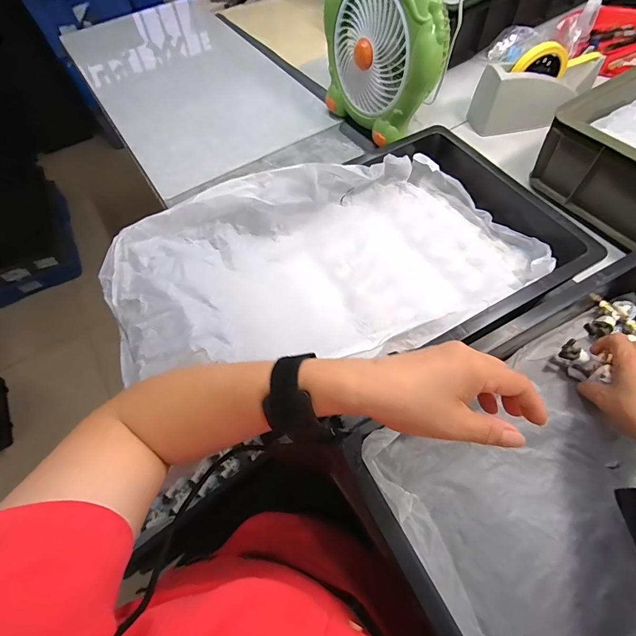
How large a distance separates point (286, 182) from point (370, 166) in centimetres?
12.4

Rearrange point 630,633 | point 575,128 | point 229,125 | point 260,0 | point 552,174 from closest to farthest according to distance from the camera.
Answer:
1. point 630,633
2. point 575,128
3. point 552,174
4. point 229,125
5. point 260,0

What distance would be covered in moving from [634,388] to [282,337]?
1.125 feet

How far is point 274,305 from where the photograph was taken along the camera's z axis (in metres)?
0.411

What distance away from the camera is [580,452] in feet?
1.244

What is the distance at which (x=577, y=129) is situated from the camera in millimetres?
488

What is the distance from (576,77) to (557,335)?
488 mm

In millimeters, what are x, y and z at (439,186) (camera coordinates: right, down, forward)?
(186, -202, 542)

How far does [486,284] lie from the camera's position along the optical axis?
0.453 m

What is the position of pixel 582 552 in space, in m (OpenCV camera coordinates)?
(0.253, 0.225, 0.340)

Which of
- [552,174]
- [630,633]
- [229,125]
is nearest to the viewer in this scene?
[630,633]

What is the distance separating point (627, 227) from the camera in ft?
1.622

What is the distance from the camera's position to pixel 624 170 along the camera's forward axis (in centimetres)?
47.8

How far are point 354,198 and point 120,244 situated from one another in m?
0.314

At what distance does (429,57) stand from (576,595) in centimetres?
64.3

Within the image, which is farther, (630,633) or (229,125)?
(229,125)

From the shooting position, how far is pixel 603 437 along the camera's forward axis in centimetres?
37.9

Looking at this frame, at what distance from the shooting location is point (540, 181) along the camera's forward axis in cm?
57.4

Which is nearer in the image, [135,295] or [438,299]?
[135,295]

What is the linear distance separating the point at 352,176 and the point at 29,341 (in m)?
1.715

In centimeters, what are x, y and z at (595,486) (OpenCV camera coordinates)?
(28.7, 17.5, 36.7)

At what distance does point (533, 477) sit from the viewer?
372 mm

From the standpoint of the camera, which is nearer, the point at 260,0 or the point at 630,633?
the point at 630,633
